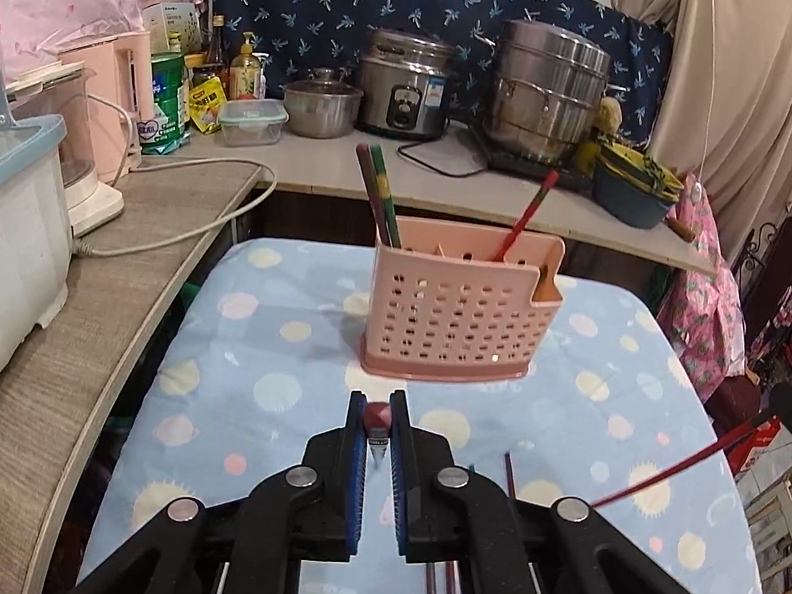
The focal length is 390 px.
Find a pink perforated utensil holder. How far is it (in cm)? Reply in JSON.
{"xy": [456, 311], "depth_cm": 33.2}
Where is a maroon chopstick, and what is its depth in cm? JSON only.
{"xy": [378, 415], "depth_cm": 11.5}
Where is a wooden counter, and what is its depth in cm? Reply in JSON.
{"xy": [81, 333], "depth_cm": 28.0}
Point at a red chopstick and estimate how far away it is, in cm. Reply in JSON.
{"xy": [528, 214], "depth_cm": 34.3}
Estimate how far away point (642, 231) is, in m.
0.75
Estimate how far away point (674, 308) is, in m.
0.83
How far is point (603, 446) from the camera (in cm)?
33.5
